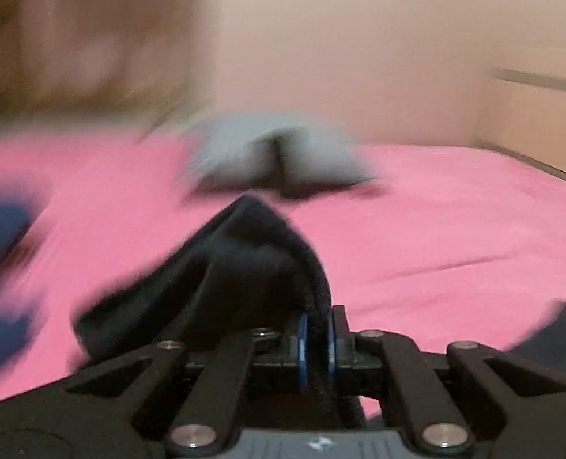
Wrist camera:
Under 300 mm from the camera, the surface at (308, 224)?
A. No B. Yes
A

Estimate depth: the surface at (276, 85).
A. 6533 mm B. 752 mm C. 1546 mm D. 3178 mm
C

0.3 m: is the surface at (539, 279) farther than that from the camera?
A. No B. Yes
B

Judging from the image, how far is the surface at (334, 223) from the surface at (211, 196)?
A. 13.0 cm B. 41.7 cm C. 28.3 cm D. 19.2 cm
C

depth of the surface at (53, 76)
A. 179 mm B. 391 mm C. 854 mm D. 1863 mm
D

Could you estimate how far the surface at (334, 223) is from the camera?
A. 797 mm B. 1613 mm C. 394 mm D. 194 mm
A

